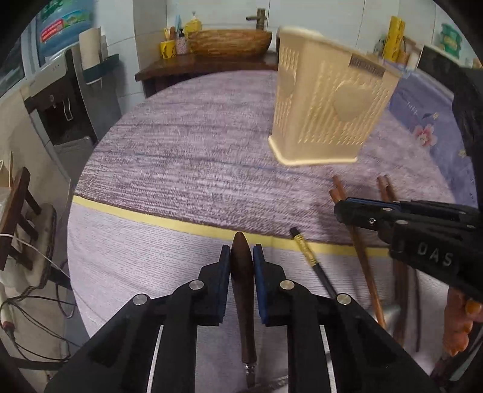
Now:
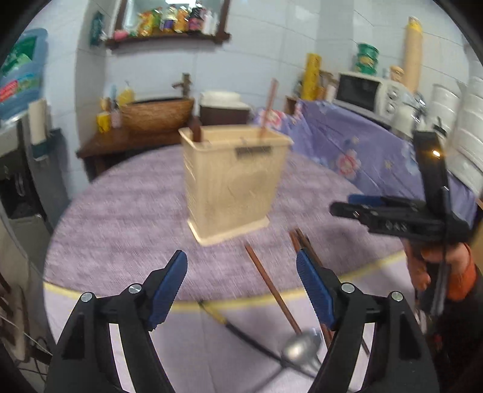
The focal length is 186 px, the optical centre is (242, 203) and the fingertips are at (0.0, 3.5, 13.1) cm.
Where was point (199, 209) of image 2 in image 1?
[293, 118]
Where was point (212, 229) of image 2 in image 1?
[300, 150]
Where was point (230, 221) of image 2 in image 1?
[322, 145]
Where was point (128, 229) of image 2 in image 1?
[190, 137]
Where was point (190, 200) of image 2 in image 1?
[279, 109]
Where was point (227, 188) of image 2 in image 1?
[332, 101]
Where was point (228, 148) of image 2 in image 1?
[345, 50]
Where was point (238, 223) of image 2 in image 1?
[328, 152]
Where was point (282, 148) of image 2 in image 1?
[394, 78]
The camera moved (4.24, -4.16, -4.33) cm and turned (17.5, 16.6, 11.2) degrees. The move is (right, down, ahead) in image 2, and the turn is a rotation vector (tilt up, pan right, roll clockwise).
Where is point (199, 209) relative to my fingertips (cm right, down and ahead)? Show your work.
Match in image 1: (293, 118)
Lens distortion: too large to triangulate
Estimated depth ≈ 23.2 cm
Right of the camera = (x - centre x) × depth / focal length = (199 - 242) × 23.2 / 186 = -5.4 cm
Down from the camera = (y - centre y) × depth / focal length = (209 - 203) × 23.2 / 186 = 0.7 cm
From the fingertips = (right, down, depth) - fingertips = (-5.4, 0.7, 23.2) - (0.0, 3.5, 13.1) = (-5.4, -2.8, 10.1) cm
Is that point where the fingertips would close? no
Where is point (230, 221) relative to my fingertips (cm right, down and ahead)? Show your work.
Match in image 1: (322, 145)
Lens distortion: too large to triangulate
Estimated depth ≈ 27.5 cm
Right of the camera = (x - centre x) × depth / focal length = (230 - 242) × 27.5 / 186 = -1.8 cm
Down from the camera = (y - centre y) × depth / focal length = (221 - 203) × 27.5 / 186 = 2.7 cm
From the fingertips = (right, down, depth) - fingertips = (-1.8, 2.7, 27.5) - (0.0, 3.5, 13.1) = (-1.8, -0.8, 14.4) cm
Is that point where the fingertips would close? no
